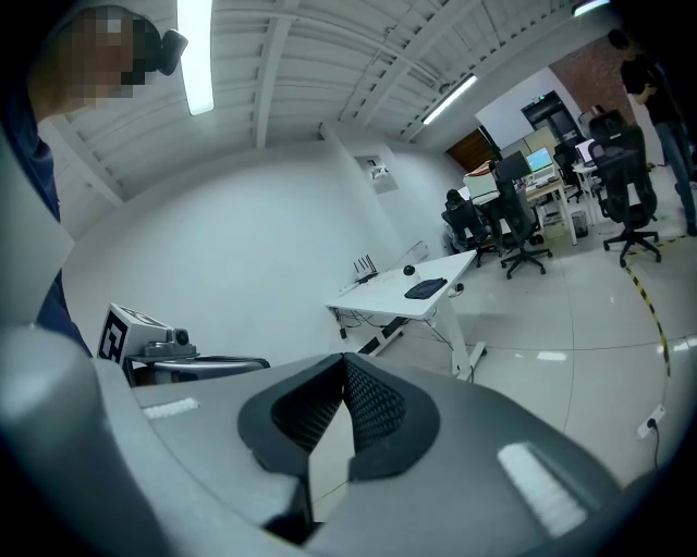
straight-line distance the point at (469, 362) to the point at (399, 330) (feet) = 3.1
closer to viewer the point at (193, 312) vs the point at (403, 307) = point at (403, 307)
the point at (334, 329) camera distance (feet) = 5.2
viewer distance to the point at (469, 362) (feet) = 2.8
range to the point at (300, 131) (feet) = 5.8
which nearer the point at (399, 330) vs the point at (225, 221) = point at (225, 221)
